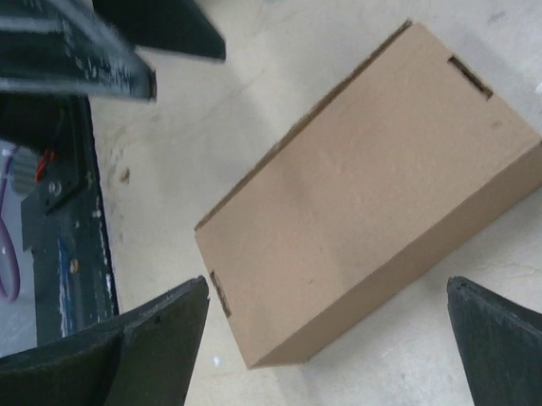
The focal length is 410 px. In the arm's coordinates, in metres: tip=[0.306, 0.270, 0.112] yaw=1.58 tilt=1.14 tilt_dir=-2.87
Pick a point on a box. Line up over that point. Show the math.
Box: pixel (410, 157)
Spot straight below the gripper: (408, 286)
Offset right in the image ≈ 0.017 m
Offset up in the image ≈ 0.057 m
Image right, in the arm's axes = (cos(yaw), sin(yaw)) = (cos(1.58), sin(1.58)) = (-0.009, 1.000)
Image up, in the arm's axes = (-sin(yaw), cos(yaw)) = (-1.000, -0.009)
Move = offset right × image right + offset up × image up = 0.017 × (-0.009, 1.000) + 0.057 × (-1.000, -0.009) = (-0.057, 0.016) m
Target = tip + move = (0.306, 0.270) + (-0.057, 0.016) = (0.249, 0.286) m
Distance to move = √((-0.057)² + 0.016²) = 0.059 m
Lined up before moving (within 0.02 m)? 0.059 ≥ 0.02, so no
